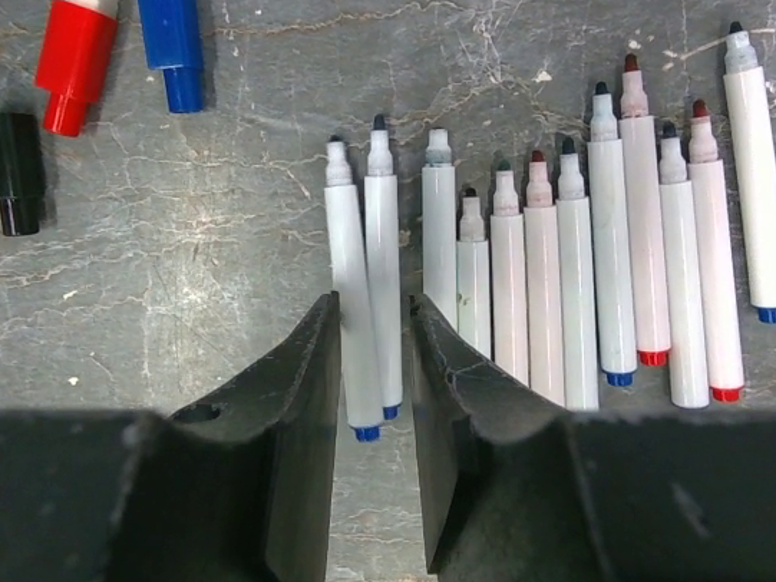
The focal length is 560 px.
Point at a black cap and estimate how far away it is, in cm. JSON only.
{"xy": [3, 141], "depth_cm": 14.6}
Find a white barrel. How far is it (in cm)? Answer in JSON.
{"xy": [542, 248], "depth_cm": 15.5}
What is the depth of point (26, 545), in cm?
3.0
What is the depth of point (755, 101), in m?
0.149
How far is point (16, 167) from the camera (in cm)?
14.8
